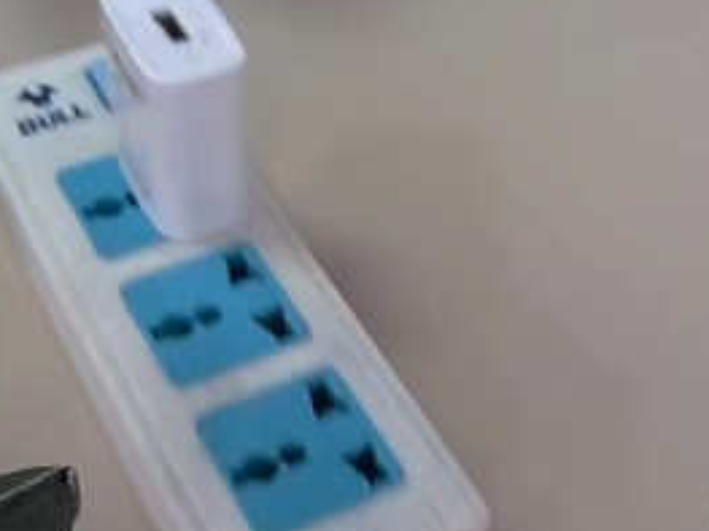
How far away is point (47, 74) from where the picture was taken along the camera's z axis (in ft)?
0.935

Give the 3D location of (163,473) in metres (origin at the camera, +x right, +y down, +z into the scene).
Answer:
(-0.039, 0.042, 0.212)

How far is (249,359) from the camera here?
0.229 meters

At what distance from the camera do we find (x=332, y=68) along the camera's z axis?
35.6 centimetres

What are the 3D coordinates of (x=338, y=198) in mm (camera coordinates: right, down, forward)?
(-5, -19, 313)

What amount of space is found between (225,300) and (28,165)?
6.4 cm

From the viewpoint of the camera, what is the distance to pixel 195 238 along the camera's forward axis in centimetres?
25.1

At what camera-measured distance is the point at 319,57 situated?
0.359 metres

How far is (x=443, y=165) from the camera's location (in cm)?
32.9

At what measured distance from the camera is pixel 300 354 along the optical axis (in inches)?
9.13

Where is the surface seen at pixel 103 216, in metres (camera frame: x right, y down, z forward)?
(-0.061, -0.012, 0.259)

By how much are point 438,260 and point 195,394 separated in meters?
0.101

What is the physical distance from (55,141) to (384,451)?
118 millimetres

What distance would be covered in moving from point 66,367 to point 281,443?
7.6 cm

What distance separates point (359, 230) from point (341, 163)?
0.092 feet

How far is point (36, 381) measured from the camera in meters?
0.261

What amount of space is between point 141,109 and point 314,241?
82 millimetres

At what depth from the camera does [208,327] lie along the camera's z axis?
0.234m
